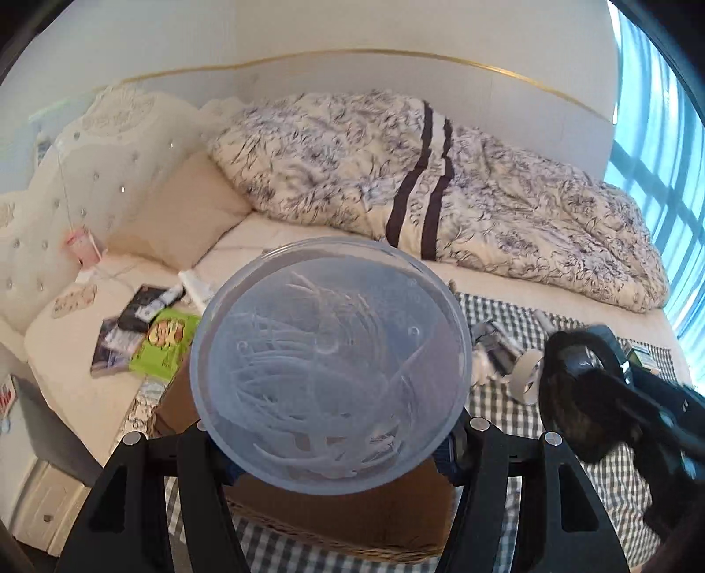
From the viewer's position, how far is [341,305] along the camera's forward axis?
0.260 feet

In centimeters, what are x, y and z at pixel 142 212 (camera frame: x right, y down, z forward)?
(-58.0, -25.8, 60.1)

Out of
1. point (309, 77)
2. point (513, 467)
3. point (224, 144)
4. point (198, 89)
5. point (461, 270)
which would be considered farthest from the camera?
point (309, 77)

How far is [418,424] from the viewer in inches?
2.68

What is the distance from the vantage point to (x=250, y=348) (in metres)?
0.075

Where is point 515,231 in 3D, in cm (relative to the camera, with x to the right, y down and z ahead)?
(43.4, -17.6, 56.6)

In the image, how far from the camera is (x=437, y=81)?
2.821ft

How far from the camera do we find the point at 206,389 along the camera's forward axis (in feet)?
0.228

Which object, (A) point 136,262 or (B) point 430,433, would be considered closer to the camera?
(B) point 430,433

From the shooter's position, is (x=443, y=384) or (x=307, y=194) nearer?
(x=443, y=384)

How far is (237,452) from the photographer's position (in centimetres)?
6.4

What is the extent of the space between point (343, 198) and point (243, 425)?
0.618 m

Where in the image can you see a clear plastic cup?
(330,357)

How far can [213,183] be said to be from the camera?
677 millimetres

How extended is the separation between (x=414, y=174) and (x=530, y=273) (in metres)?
0.422

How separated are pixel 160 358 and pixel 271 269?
1.245 ft

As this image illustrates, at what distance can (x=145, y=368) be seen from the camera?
1.092 feet
